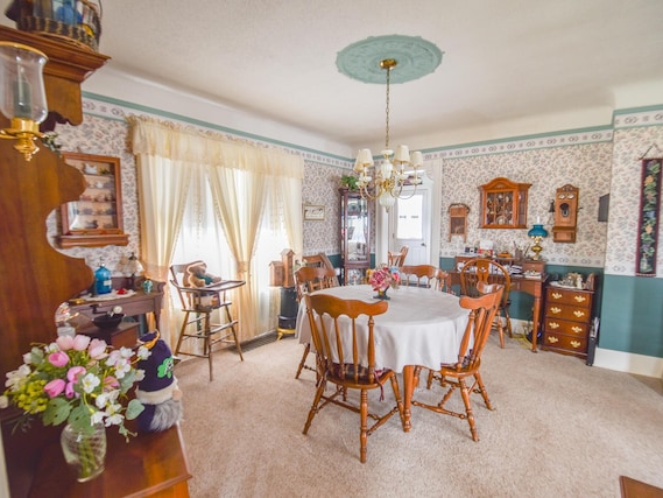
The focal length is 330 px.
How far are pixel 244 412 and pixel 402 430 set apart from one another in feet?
3.89

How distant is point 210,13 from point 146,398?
2169mm

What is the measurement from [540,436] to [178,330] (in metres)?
3.25

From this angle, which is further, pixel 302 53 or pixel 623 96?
pixel 623 96

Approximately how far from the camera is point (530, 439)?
7.05 ft

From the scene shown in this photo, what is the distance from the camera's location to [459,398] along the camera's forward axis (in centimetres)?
267

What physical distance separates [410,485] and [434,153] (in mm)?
4209

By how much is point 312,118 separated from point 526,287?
10.6ft

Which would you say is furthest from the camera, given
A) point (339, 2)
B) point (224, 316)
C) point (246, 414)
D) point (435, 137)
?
point (435, 137)

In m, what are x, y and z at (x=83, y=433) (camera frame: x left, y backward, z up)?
(0.68, -0.92, -0.51)

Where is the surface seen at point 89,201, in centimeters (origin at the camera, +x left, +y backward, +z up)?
(204, -281, 40)

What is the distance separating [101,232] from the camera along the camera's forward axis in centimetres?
284

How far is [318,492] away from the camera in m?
1.76

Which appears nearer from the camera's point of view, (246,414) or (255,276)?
(246,414)

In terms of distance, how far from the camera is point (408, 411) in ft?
7.31

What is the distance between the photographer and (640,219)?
3.04 m

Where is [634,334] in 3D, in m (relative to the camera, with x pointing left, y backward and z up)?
(-2.99, -3.15, -0.84)

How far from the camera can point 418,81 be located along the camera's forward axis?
2.95 m

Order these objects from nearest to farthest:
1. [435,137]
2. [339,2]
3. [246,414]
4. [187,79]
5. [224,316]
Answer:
1. [339,2]
2. [246,414]
3. [187,79]
4. [224,316]
5. [435,137]

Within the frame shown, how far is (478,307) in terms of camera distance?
198 centimetres

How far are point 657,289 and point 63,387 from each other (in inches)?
173

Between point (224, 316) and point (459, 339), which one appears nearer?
point (459, 339)

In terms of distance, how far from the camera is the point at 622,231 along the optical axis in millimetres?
3144
